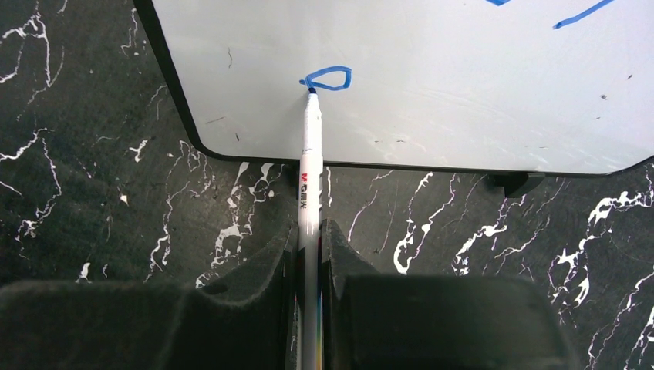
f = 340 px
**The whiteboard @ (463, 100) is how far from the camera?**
approximately 6.4 in

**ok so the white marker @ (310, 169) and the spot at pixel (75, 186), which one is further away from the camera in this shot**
the spot at pixel (75, 186)

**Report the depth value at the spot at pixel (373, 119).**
approximately 6.9 in

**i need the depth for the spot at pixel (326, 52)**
approximately 5.2 in

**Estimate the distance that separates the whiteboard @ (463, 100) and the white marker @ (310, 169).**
approximately 3.3 in

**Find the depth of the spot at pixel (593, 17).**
approximately 4.7 in

